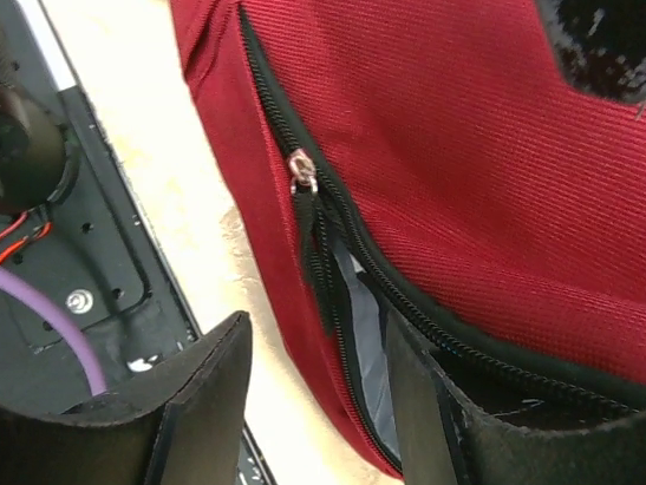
> what depth is the spot at pixel (178, 402) at
In m, please.
0.075
> what is distance of the spot at pixel (371, 135) to the camera
In m, please.
0.133
> What is the depth value of the spot at pixel (625, 224)? In m, please.
0.093
